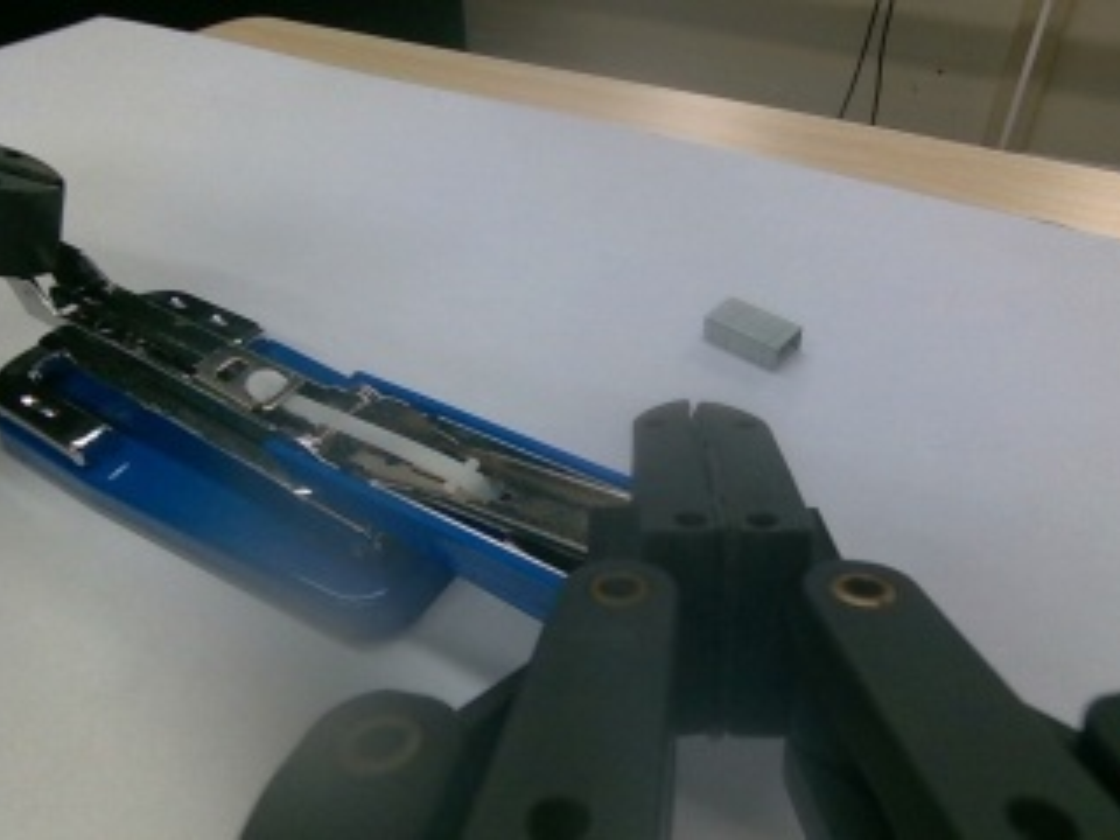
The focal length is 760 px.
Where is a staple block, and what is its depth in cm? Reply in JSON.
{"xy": [747, 330], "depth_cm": 20.4}
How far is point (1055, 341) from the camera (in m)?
0.207
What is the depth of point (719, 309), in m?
0.211
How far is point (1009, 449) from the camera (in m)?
0.178
